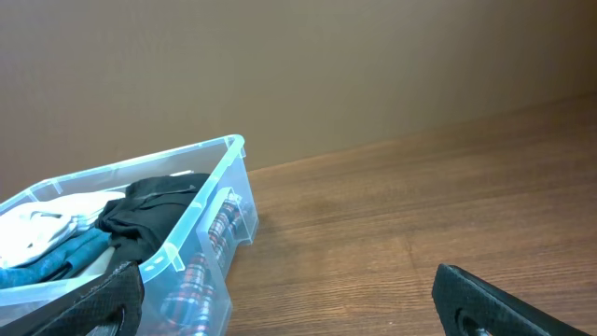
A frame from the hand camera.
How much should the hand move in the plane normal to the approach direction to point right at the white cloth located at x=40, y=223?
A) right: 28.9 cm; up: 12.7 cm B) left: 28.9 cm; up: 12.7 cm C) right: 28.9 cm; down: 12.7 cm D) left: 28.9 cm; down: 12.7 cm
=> D) left: 28.9 cm; down: 12.7 cm
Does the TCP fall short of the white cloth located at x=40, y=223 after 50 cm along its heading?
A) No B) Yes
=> A) No
